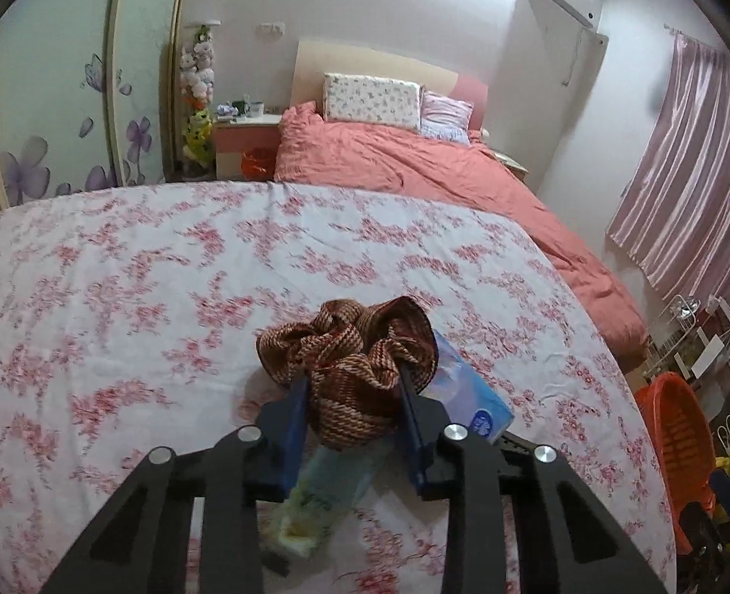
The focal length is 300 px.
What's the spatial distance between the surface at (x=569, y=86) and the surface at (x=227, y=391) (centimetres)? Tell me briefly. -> The real-world distance between the surface at (x=569, y=86) and the surface at (x=227, y=391) is approximately 337.4 cm.
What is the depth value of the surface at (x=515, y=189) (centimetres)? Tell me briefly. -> The estimated depth of the surface at (x=515, y=189) from the camera is 146.1 cm.
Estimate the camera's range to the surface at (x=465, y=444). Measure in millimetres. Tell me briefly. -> The camera is separated from the surface at (x=465, y=444) by 70 mm.
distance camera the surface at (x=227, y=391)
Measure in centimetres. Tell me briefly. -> From the viewpoint of this photo, the surface at (x=227, y=391) is 14.9 cm away.
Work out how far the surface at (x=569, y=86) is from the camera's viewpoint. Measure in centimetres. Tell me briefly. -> From the lens, the surface at (x=569, y=86) is about 186.1 cm away.
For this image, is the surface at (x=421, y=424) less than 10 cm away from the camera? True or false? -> true
